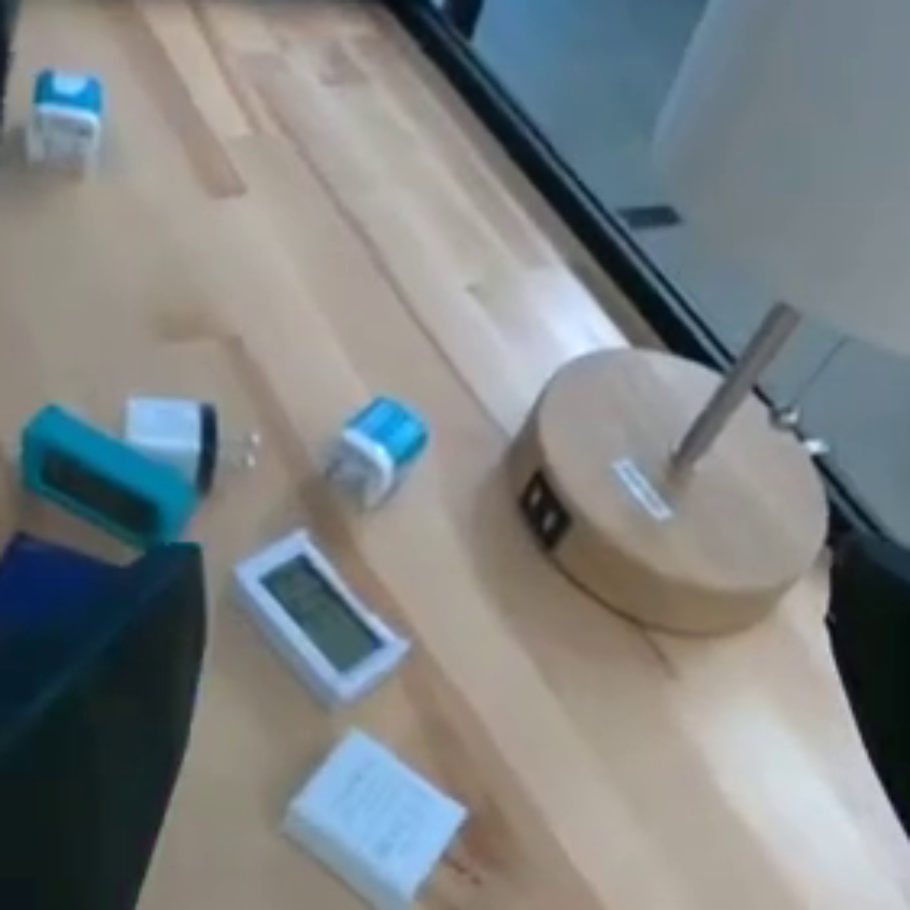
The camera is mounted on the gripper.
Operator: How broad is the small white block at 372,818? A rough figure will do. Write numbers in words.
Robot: Five centimetres
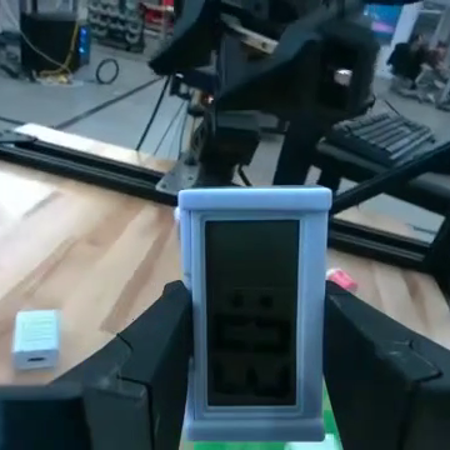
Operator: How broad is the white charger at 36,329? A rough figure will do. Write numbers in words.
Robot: Four centimetres
